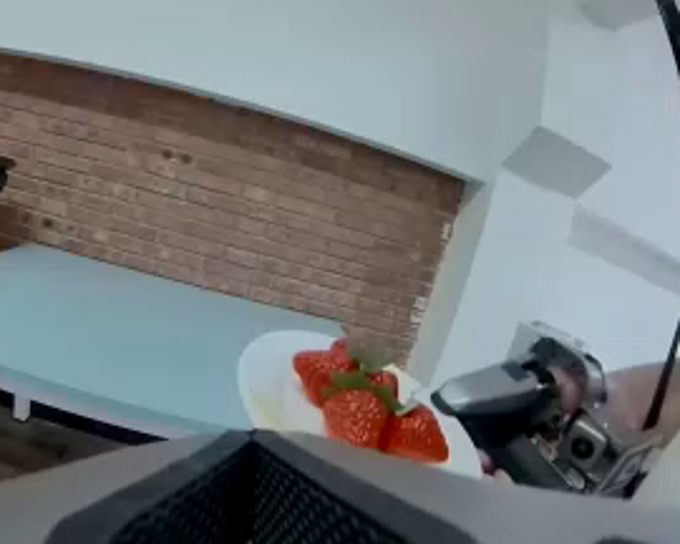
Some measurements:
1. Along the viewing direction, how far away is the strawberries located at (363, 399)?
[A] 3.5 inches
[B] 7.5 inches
B
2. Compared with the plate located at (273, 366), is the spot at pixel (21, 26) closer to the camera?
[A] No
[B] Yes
A
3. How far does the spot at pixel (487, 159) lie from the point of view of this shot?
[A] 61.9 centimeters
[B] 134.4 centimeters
B
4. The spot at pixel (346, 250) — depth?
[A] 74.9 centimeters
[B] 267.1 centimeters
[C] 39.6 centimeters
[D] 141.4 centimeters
D
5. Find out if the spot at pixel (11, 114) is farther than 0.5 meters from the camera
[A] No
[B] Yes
B
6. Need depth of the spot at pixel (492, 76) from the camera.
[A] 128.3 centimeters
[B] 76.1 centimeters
A
